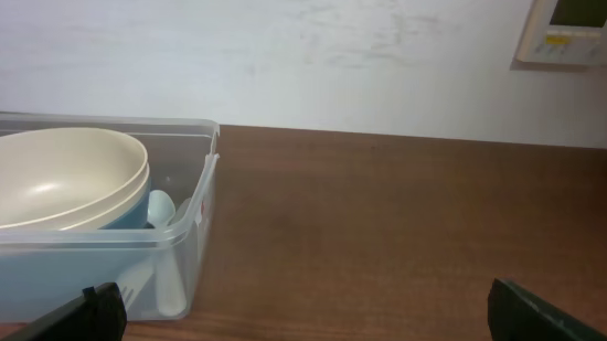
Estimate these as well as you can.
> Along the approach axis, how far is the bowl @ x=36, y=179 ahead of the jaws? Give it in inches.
9.9
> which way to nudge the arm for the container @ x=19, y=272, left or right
left
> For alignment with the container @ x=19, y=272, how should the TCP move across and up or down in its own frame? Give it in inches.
left 7.2; down 3.4
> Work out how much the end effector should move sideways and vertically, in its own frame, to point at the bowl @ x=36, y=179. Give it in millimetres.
left 267; down 87
